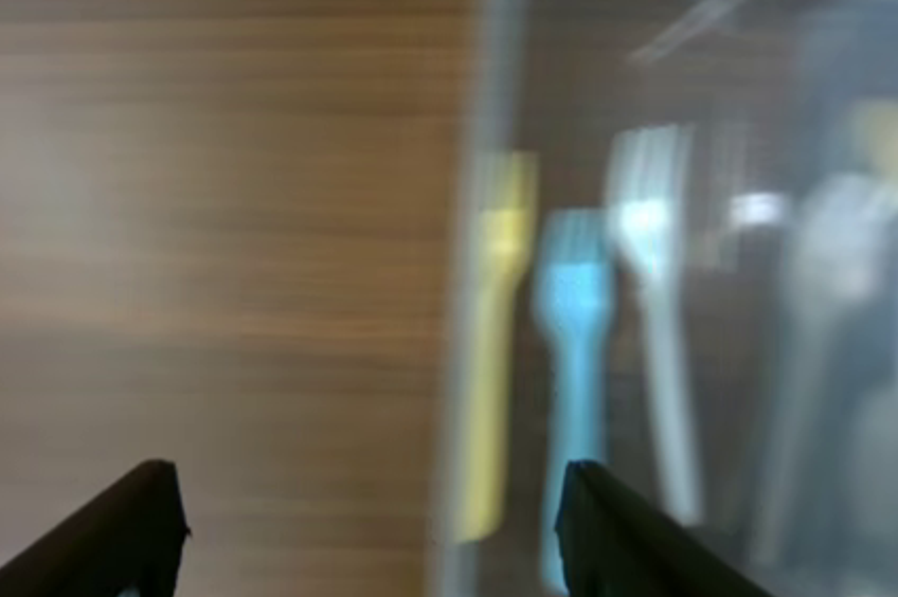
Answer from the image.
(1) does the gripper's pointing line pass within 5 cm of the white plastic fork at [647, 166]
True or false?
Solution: False
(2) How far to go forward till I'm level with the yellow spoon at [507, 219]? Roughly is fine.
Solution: I'd say 8 in.
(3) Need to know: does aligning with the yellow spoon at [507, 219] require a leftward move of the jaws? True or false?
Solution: False
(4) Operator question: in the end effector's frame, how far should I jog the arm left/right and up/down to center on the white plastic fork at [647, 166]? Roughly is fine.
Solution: The gripper should go 5 in to the right and 1 in down.
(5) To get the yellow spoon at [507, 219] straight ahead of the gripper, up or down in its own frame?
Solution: In gripper coordinates, pointing straight at the yellow spoon at [507, 219] requires the gripper to move down.
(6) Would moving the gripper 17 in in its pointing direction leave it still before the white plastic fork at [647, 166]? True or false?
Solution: False
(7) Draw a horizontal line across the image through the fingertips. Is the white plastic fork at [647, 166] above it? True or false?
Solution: True.
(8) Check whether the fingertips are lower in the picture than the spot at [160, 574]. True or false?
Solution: False.
